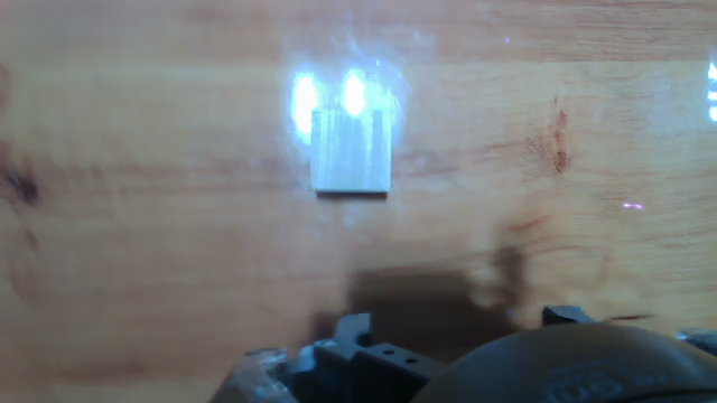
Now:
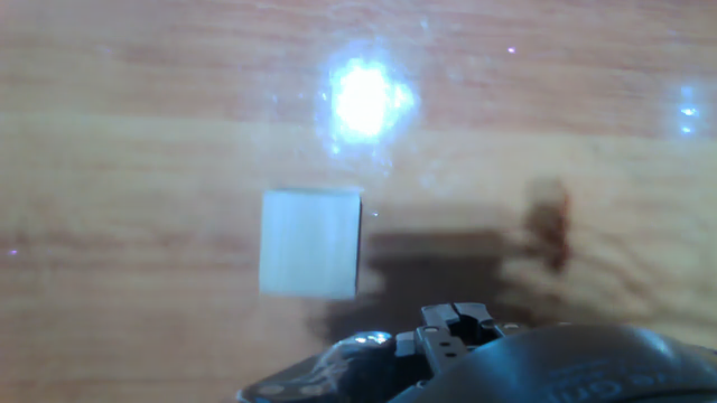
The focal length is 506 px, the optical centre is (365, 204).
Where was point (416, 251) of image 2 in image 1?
[437, 167]
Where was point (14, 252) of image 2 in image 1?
[90, 183]
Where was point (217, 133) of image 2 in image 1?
[264, 73]
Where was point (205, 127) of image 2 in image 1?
[253, 68]
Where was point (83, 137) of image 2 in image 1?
[149, 80]
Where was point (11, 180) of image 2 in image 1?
[87, 120]
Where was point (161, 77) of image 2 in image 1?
[215, 27]
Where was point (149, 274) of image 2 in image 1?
[209, 197]
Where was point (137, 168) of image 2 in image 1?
[196, 106]
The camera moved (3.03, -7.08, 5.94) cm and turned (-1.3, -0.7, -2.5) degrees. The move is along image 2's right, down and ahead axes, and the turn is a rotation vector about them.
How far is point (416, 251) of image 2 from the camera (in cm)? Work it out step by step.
Same point in image 1: (437, 167)
Lens distortion: small
Corrected for the turn = (437, 167) rotated by (1.3, 0.7, 2.5) degrees = (445, 159)
Shift in y = 159 - 251 = -92 px
Pixels from centre = 159 - 204 = -45 px
Depth = (focal length * move down - pixels from centre * move ahead) / shift = (506 * (-7.08) - (-45) * 5.94) / (-92) = (-3582.48 - (-267.3)) / (-92) = -3315.18 / (-92) = 36.0 cm
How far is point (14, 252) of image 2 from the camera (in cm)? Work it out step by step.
Same point in image 1: (90, 183)
Lens distortion: small
Corrected for the turn = (90, 183) rotated by (1.3, 0.7, 2.5) degrees = (99, 160)
Shift in y = 160 - 252 = -92 px
Pixels from centre = 160 - 204 = -44 px
Depth = (focal length * move down - pixels from centre * move ahead) / shift = (506 * (-7.08) - (-44) * 5.94) / (-92) = (-3582.48 - (-261.36)) / (-92) = -3321.12 / (-92) = 36.1 cm
